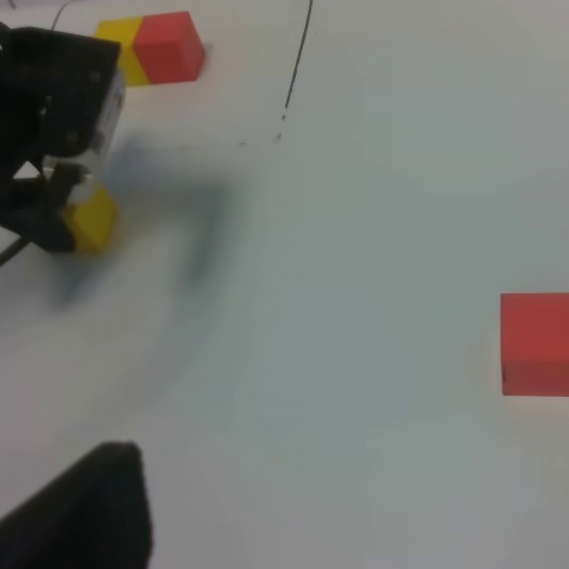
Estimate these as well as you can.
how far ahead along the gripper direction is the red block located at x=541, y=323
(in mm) 222 millimetres
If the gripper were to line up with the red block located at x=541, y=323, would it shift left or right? right
